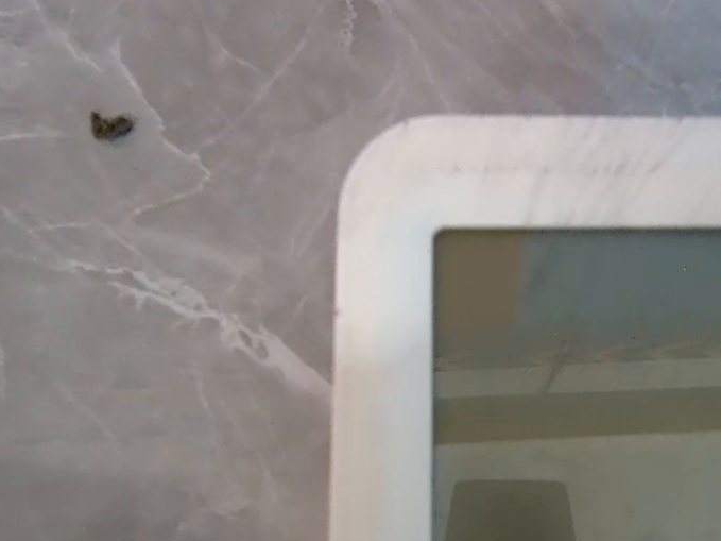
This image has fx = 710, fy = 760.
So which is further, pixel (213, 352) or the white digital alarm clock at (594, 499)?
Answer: pixel (213, 352)
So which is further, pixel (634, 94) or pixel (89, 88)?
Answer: pixel (89, 88)
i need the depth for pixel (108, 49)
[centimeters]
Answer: 18.5 centimetres
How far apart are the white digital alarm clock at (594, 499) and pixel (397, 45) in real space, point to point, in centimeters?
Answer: 10.9 centimetres
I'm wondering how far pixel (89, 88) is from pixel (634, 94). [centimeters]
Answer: 11.7 centimetres
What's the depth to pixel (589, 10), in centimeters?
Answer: 16.2 centimetres
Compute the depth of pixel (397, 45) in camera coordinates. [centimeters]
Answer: 17.0 centimetres
